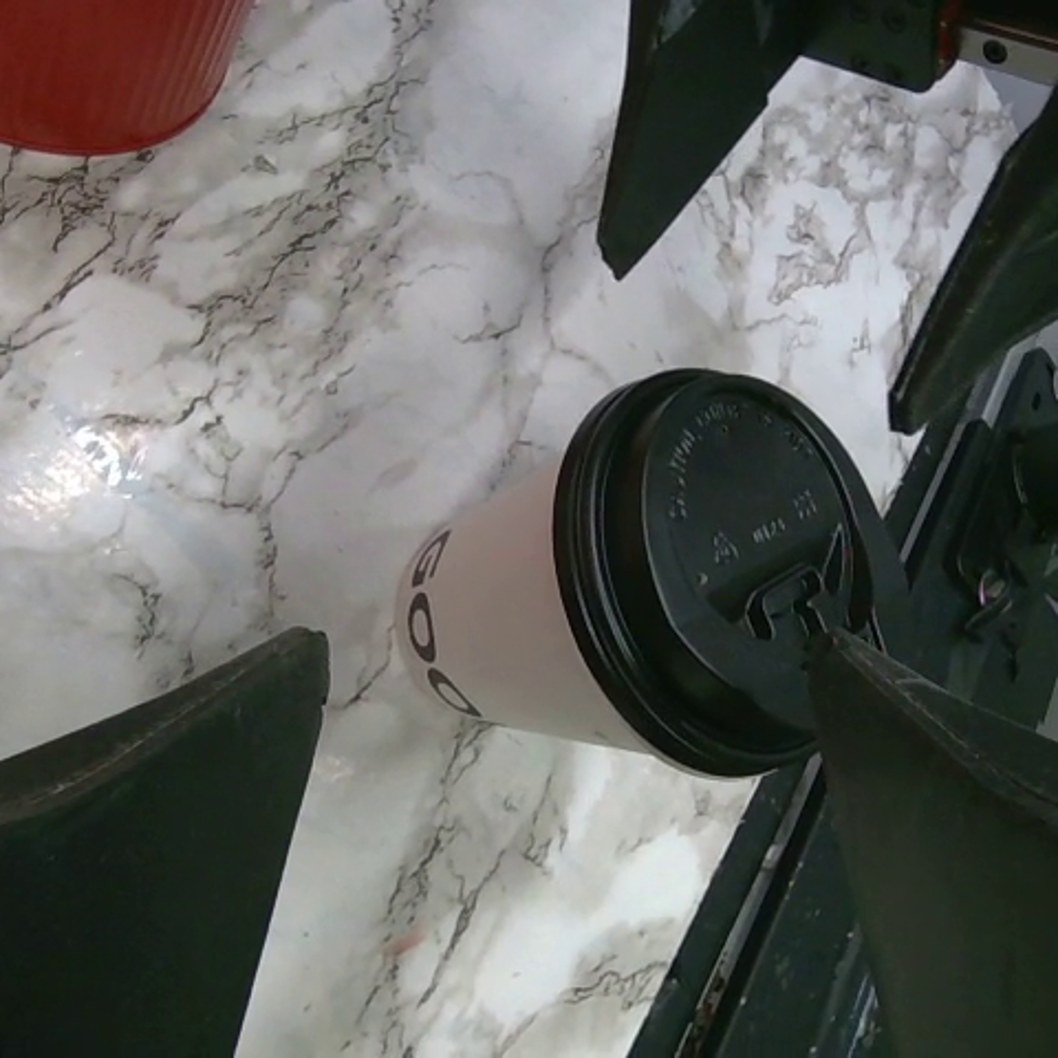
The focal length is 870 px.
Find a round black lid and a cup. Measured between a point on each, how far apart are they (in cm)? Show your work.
Round black lid: at (710, 552), depth ≈ 16.9 cm
Cup: at (631, 600), depth ≈ 16.1 cm
Difference in the image plane ≈ 1.8 cm
Depth difference = 16.9 − 16.1 = 0.8 cm
Straight-line distance = √(difference in the image plane² + depth difference²) = √(1.8² + 0.8²) = 2.0 cm
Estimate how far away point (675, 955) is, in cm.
30.2
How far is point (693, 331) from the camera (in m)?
0.359
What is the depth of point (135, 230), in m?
0.232
